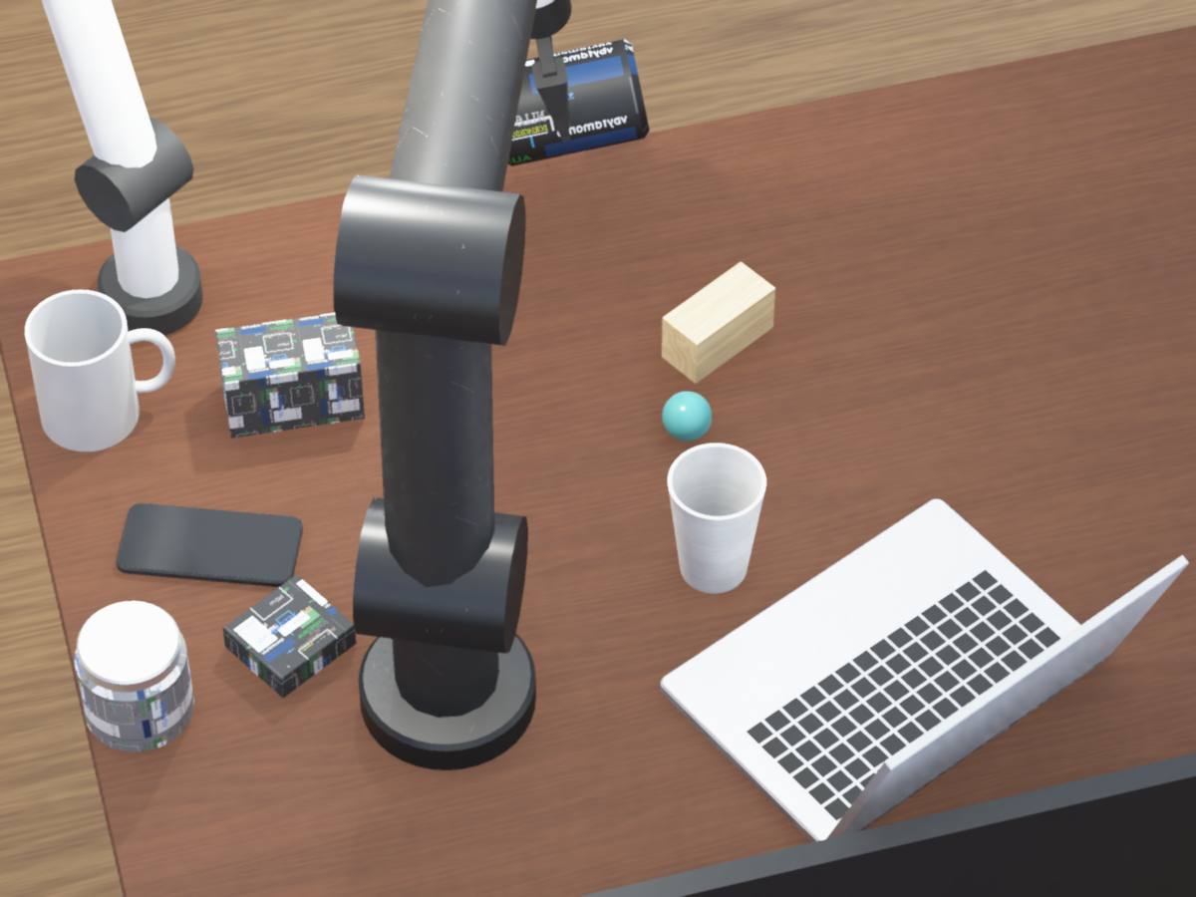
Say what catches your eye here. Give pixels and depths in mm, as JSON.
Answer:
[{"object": "block", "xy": [718, 322], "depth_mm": 3176}, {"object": "box", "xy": [289, 375], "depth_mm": 3110}]

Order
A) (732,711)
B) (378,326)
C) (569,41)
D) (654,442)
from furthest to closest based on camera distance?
(569,41), (654,442), (732,711), (378,326)

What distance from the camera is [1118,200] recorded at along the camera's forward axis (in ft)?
10.958

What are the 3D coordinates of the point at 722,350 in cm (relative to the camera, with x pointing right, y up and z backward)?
(10.9, 8.6, -319.8)

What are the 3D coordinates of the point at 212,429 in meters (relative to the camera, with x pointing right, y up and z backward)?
(-0.334, 0.017, -3.167)

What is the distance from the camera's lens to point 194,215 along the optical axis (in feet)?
14.266

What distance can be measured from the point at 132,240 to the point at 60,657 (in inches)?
35.01

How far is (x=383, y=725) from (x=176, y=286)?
513mm

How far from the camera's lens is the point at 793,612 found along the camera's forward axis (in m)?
3.025

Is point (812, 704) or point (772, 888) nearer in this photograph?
point (772, 888)

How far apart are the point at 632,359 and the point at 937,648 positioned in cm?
41.0

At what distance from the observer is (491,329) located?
2564 mm

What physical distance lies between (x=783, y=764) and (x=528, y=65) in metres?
0.678

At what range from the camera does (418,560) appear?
109.51 inches

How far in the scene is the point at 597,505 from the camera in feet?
10.211

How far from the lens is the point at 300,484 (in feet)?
10.259

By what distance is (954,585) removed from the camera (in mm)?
3043

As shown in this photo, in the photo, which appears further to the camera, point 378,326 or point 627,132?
point 627,132
